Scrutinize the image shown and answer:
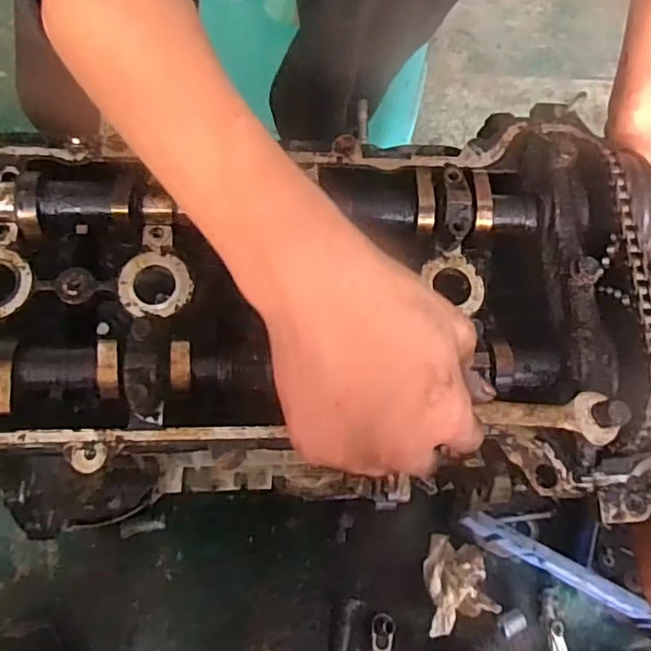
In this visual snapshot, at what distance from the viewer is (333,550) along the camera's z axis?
2.597ft

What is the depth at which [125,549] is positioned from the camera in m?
0.76

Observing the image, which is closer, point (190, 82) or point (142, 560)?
point (190, 82)

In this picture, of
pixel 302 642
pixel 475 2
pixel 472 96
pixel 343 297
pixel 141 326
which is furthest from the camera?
pixel 475 2

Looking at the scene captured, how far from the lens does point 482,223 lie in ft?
1.18

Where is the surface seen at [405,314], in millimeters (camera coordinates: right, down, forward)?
(31, -5, 233)

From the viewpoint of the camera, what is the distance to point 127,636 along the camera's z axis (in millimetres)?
729

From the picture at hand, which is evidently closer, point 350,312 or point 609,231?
point 350,312

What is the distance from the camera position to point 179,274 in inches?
13.54

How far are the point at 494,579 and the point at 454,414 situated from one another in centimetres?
65.6

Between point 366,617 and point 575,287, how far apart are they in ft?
1.82

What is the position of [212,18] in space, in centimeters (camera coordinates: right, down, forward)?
(-14.2, -38.7, 71.6)

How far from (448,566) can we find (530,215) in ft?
1.80

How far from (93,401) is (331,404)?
0.14 meters

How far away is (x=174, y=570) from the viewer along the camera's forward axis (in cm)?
76.9

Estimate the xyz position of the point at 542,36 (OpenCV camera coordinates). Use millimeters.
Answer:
(498, -666, 1324)

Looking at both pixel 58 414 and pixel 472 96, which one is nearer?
pixel 58 414

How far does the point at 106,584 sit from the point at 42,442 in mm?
498

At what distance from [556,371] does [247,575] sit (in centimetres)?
56.4

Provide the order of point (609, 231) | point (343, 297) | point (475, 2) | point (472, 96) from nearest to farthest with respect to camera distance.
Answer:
point (343, 297)
point (609, 231)
point (472, 96)
point (475, 2)

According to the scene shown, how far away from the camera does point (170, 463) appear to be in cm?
60.6

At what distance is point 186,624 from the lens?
0.75 m

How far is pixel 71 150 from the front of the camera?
35.6cm
